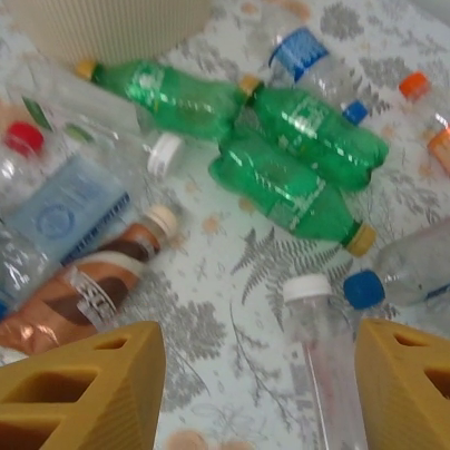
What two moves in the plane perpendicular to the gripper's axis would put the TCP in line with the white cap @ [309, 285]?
1.6 in to the right / 6.2 in down.
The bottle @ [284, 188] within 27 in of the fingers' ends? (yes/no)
Yes.
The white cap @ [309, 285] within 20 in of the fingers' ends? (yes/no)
Yes.
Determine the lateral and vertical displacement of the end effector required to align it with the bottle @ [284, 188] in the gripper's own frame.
0.9 in to the right / 4.0 in down.
